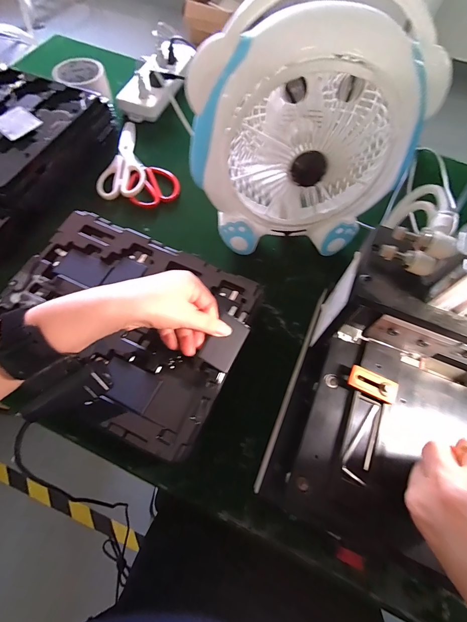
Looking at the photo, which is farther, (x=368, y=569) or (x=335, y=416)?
(x=368, y=569)

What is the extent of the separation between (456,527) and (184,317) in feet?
0.764

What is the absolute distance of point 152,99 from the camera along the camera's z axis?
556mm

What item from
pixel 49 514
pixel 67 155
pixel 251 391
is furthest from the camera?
pixel 49 514

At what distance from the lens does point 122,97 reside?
559mm

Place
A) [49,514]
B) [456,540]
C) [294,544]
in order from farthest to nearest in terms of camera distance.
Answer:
[49,514], [294,544], [456,540]

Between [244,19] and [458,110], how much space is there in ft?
3.742

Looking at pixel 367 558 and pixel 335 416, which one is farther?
pixel 367 558

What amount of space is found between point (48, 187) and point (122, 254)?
184 mm

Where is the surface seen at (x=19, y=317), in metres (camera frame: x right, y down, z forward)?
(-0.166, 0.005, 0.231)

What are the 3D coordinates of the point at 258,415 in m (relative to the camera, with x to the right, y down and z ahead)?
(0.030, 0.125, 0.357)

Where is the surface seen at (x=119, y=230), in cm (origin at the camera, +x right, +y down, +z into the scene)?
(-15.2, -10.6, 39.6)

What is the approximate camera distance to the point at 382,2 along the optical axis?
24.6 centimetres

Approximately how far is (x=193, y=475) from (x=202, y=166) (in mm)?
352

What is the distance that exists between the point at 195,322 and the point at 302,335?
6.46 inches

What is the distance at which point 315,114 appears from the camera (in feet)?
1.149

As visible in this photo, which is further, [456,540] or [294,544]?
[294,544]

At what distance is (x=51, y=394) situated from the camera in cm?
25.1

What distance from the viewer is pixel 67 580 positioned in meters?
0.846

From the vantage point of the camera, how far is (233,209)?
1.270ft

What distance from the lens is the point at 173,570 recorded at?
454mm

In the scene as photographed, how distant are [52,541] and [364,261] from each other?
111.3cm

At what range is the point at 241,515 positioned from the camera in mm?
309
